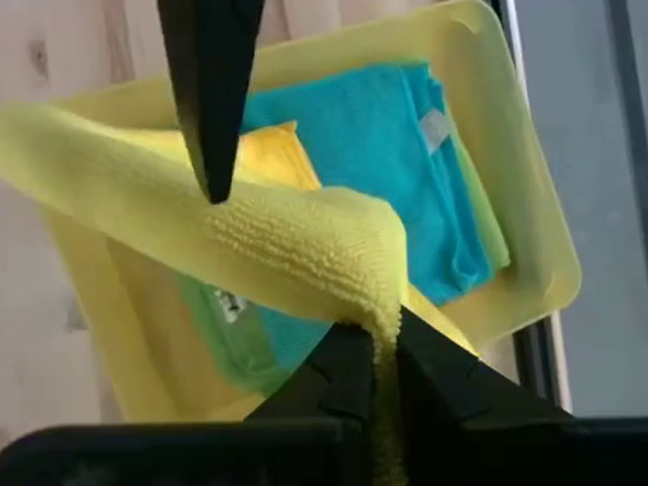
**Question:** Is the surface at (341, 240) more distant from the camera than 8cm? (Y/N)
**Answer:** Y.

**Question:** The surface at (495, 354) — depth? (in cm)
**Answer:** Depth: 33cm.

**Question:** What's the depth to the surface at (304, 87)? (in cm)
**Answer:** The camera is 28cm from the surface at (304, 87).

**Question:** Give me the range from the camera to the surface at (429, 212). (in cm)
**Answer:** About 29cm from the camera.

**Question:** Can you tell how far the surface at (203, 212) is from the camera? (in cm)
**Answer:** That's 12cm.

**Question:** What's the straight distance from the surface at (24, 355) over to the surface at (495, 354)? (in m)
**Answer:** The distance is about 0.30m.

